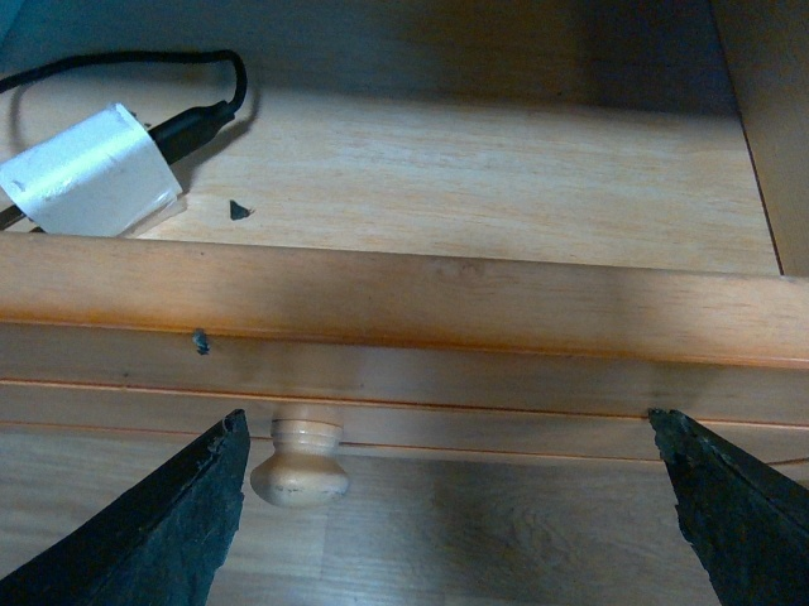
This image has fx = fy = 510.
lateral gap from the jaws to the round pale knob at (301, 461)	3.1 cm left.
Image vertical correction to aim the jaws at the round pale knob at (301, 461)	Down.
